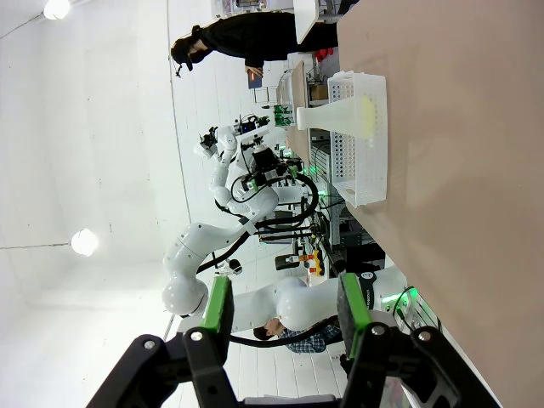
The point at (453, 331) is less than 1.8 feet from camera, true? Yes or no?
Yes.
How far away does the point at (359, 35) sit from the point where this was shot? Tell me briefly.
The point at (359, 35) sits about 2.1 feet away.
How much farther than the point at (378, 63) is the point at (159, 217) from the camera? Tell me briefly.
Something like 12.1 feet.
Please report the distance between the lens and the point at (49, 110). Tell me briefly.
The depth is 11.5 feet.
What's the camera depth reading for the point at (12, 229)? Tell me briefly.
I'd estimate 11.1 feet.
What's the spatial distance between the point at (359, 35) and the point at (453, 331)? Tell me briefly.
Roughly 2.2 feet in a straight line.
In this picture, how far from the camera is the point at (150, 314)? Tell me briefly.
That's 11.9 feet.
